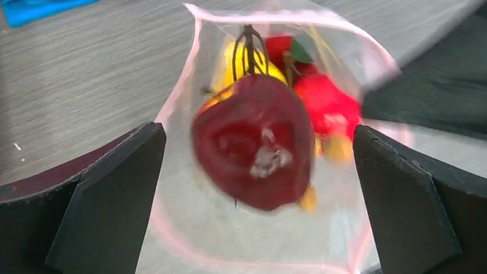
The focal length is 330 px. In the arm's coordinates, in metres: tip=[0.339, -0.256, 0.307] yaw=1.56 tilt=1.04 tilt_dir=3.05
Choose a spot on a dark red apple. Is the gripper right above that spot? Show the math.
Dark red apple: at (273, 160)
Going straight down, the gripper lands at: (253, 132)
Error right in the picture ~ 0.010 m
Error up in the picture ~ -0.014 m
Picture right, in the arm's axes = (cos(yaw), sin(yaw)) = (cos(1.56), sin(1.56)) = (0.011, 1.000)
Picture up, in the arm's axes = (-sin(yaw), cos(yaw)) = (-1.000, 0.011)
Move = error right * picture right + error up * picture up = 0.010 * (0.011, 1.000) + (-0.014) * (-1.000, 0.011) = (0.014, 0.010) m
Goal = tip + move = (0.339, -0.256) + (0.014, 0.010) = (0.353, -0.246) m
Length of the move = sqrt(0.014**2 + 0.010**2) = 0.017 m
Lined up (within 0.02 m)? 0.017 < 0.02, so yes
